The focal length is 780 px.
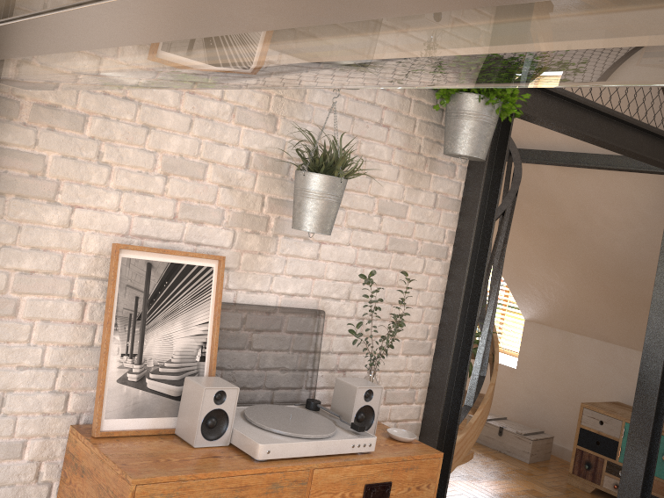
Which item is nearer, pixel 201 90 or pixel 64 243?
pixel 64 243

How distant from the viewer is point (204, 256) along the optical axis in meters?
2.59

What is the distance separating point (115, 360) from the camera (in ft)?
7.87

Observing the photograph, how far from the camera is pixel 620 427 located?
238 inches

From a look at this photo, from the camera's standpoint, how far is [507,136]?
11.4ft

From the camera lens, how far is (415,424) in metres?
3.51

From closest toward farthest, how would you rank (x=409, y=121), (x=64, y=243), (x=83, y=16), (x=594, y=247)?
(x=83, y=16), (x=64, y=243), (x=409, y=121), (x=594, y=247)

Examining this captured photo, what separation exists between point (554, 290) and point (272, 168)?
14.8ft

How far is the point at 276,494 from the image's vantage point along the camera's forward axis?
2.43 metres

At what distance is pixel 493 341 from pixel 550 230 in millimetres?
1835

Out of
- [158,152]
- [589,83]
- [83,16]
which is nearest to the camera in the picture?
[589,83]

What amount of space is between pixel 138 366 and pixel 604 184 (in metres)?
3.91

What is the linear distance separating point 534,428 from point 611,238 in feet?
7.44

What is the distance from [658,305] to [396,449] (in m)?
2.58

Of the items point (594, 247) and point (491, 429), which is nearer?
point (594, 247)

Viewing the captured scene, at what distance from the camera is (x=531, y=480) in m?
6.20

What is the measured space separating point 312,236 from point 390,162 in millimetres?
623

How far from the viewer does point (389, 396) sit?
11.1 feet

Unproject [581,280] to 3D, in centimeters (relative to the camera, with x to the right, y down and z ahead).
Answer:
(199, 25, 639)

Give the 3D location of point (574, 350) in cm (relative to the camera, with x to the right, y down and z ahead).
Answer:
(212, 88, 703)

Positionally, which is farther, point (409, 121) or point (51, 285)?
point (409, 121)

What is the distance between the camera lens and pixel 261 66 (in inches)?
15.7

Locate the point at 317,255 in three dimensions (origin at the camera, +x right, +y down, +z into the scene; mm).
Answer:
(-56, 22, 2989)
